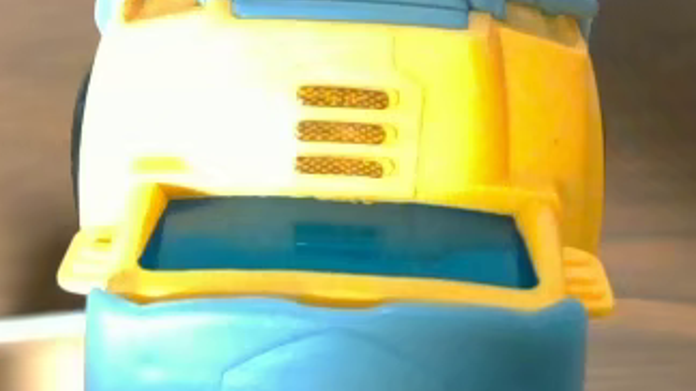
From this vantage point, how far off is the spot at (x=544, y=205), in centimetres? Looks like 7.3 centimetres.
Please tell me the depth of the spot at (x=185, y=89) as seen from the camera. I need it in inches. That's 2.9 inches.
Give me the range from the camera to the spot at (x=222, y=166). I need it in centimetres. 7.3 centimetres.
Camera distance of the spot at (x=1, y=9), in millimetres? Depth: 384 millimetres.
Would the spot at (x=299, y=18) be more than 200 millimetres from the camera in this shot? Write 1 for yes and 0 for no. 0
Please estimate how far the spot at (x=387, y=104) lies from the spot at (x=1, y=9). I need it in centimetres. approx 37.8 centimetres
